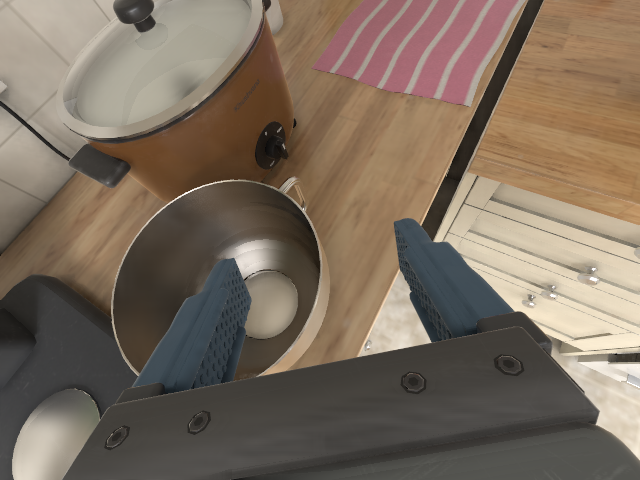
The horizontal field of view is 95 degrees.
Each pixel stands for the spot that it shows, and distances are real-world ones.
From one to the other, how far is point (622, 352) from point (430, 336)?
1122 mm

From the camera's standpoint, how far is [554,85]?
1.525ft

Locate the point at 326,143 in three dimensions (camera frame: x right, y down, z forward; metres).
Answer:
(0.011, -0.162, 0.495)

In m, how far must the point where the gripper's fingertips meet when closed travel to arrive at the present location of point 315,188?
0.324

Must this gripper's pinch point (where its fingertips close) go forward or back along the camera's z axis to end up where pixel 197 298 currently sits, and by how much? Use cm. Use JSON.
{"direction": "back", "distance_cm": 3.3}

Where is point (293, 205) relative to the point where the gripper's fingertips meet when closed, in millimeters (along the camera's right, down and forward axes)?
(-26, -46, 140)

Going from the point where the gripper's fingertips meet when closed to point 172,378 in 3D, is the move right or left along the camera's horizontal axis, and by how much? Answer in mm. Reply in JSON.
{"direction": "left", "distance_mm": 42}

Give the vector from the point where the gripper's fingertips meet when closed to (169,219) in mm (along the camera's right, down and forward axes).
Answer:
(-162, -34, 166)

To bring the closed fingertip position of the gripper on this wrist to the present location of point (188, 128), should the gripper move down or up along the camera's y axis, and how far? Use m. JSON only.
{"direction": "up", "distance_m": 0.135}

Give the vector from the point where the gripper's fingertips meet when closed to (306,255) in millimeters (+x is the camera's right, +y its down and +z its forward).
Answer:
(-16, 8, 221)

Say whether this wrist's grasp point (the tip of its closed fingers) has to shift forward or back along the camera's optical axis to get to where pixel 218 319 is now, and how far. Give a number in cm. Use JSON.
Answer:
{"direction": "back", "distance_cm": 4.1}

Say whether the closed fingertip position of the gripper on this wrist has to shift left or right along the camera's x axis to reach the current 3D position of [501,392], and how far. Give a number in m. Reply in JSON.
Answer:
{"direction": "right", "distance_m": 0.032}

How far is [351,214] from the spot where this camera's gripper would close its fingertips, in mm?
290

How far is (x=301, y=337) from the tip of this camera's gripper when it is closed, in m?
0.106

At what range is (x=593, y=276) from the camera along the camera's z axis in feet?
1.858

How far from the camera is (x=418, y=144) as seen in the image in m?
0.464

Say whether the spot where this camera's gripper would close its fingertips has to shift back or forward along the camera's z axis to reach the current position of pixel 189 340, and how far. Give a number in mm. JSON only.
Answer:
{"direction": "back", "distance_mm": 54}

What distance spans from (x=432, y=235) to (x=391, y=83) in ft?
3.105

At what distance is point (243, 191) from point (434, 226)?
120.8cm

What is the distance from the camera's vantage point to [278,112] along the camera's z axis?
43.1 cm
